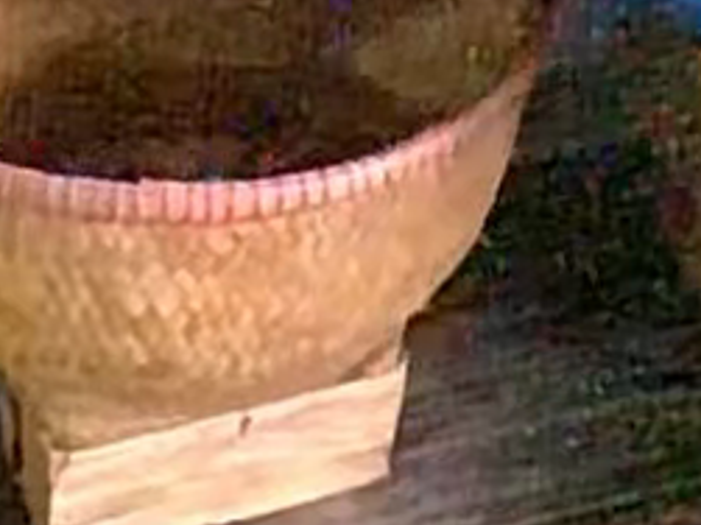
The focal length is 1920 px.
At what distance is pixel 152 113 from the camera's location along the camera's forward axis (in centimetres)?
78.6

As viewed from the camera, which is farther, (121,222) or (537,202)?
(537,202)

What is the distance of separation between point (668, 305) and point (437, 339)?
95 millimetres

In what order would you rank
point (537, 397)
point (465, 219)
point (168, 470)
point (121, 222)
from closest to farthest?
point (121, 222), point (465, 219), point (168, 470), point (537, 397)

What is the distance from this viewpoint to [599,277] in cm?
78.5

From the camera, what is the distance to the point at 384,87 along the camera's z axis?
0.779 metres

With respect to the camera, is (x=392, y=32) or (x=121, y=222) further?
(x=392, y=32)

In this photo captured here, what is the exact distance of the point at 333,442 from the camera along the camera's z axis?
75.4 cm

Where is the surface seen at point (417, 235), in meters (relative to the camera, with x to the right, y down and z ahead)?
(0.022, -0.009, 0.625)

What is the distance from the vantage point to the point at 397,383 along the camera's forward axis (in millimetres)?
754

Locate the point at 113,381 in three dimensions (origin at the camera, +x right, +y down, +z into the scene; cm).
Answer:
(-7.9, 3.9, 63.5)

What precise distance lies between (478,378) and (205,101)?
160mm

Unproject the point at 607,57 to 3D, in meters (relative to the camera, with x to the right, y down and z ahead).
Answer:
(0.101, -0.081, 0.752)

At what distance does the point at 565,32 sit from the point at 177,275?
0.231 m

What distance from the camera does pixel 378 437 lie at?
75.9 centimetres

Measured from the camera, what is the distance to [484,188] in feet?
2.110

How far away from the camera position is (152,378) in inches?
24.72

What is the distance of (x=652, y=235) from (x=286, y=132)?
0.508 feet

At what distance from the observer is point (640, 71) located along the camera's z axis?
0.751 meters

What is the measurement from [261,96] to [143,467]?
16.6 cm

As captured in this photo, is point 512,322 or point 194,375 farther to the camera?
point 512,322

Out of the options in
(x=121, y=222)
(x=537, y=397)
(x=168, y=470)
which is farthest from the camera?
(x=537, y=397)

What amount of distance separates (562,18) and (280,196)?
0.213 meters
